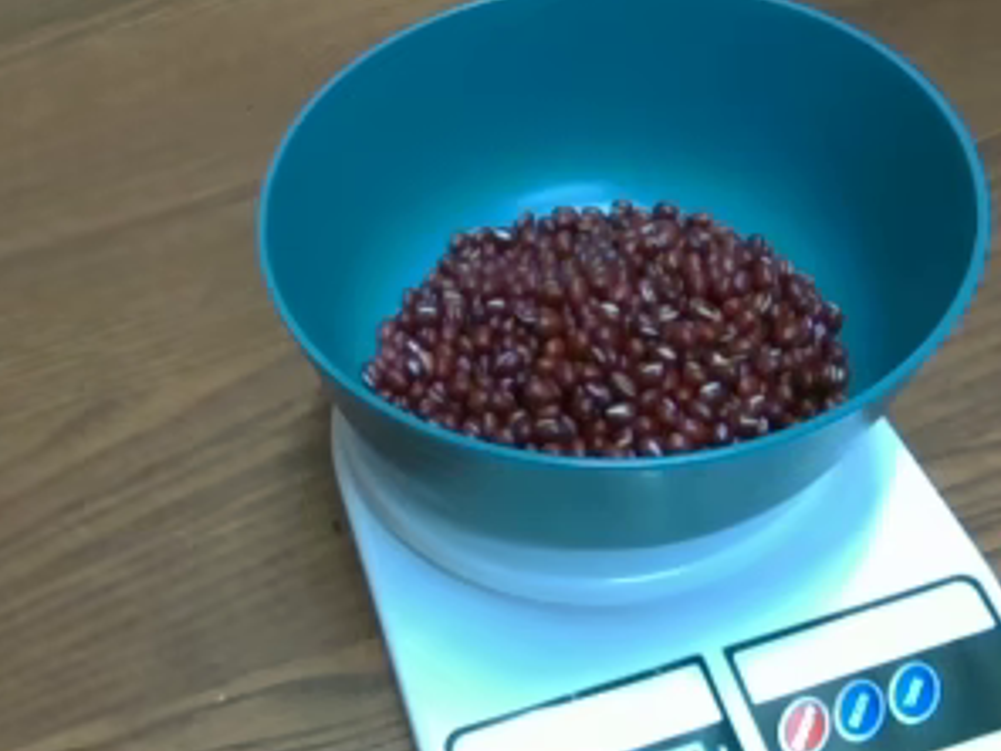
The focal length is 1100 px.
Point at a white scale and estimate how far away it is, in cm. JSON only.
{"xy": [715, 712], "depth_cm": 26.8}
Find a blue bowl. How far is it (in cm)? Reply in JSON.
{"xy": [593, 89], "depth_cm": 32.4}
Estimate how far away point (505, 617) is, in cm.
28.6
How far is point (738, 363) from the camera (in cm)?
28.0
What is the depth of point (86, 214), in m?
0.441
